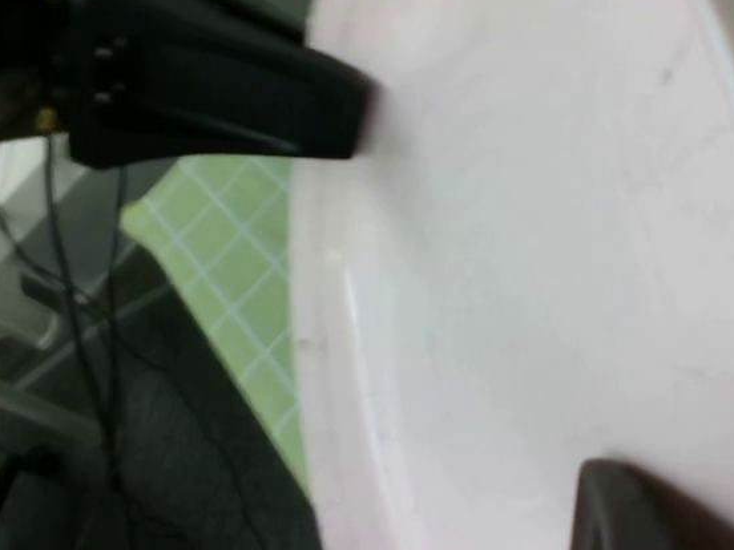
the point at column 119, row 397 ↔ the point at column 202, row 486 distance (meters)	0.31
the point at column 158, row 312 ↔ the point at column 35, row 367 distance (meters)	0.35
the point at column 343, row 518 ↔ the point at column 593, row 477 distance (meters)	0.13
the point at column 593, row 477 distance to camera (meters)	0.11
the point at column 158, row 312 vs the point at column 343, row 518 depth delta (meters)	1.40
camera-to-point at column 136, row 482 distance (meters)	1.48
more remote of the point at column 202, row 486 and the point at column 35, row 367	point at column 35, row 367
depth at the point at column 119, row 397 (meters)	1.59
